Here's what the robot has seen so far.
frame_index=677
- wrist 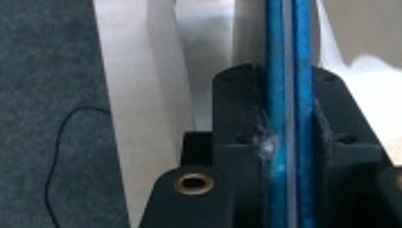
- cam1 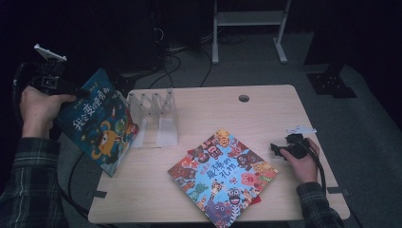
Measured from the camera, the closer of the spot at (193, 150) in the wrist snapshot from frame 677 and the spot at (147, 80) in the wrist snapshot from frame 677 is the spot at (193, 150) in the wrist snapshot from frame 677.
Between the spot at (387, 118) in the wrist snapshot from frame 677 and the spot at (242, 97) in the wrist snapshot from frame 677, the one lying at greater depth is the spot at (387, 118) in the wrist snapshot from frame 677.
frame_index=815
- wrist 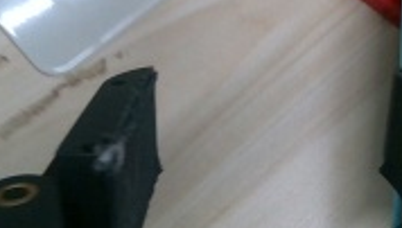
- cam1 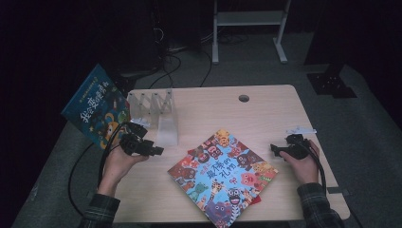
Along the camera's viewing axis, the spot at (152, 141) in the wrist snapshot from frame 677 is 38 cm out.
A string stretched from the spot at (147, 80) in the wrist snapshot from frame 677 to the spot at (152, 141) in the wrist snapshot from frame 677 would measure 5 cm.
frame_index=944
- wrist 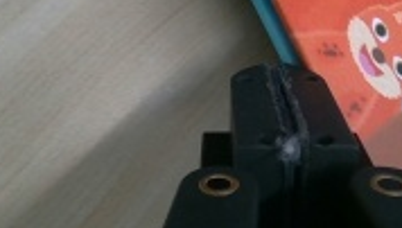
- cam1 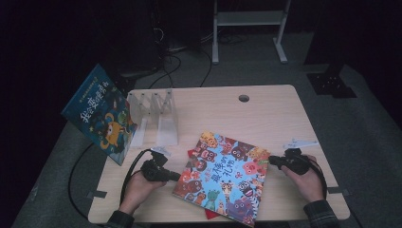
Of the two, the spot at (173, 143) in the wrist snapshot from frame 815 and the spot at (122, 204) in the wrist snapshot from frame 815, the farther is the spot at (173, 143) in the wrist snapshot from frame 815.
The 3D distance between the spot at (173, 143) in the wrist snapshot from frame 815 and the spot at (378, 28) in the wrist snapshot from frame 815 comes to 10 cm.
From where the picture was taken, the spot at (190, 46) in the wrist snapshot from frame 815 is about 20 cm away.
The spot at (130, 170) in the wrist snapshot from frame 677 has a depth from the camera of 37 cm.
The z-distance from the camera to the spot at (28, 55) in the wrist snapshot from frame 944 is 12 cm.
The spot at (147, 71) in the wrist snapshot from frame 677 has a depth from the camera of 39 cm.
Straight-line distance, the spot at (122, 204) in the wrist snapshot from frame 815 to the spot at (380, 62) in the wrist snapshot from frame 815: 16 cm.
